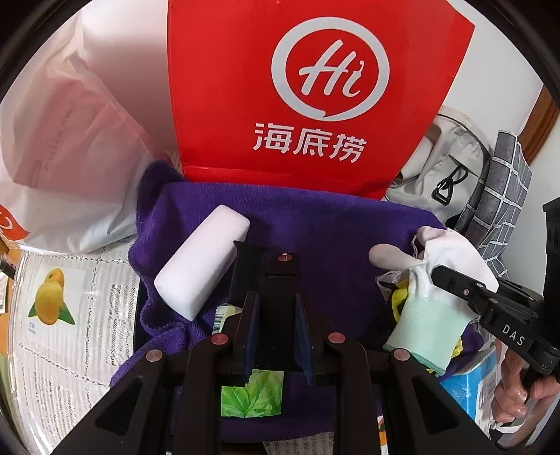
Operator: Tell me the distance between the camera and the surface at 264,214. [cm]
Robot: roughly 20.9cm
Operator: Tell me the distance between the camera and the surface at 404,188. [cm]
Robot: roughly 25.1cm
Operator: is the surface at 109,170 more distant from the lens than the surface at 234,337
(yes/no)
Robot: yes
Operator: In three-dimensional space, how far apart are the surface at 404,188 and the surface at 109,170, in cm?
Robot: roughly 33.2cm
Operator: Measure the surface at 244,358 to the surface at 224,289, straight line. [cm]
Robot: roughly 10.3cm
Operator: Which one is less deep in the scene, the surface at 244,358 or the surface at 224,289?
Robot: the surface at 244,358
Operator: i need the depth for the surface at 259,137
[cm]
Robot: roughly 15.6cm
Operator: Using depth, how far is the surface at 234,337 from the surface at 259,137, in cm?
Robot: roughly 14.3cm
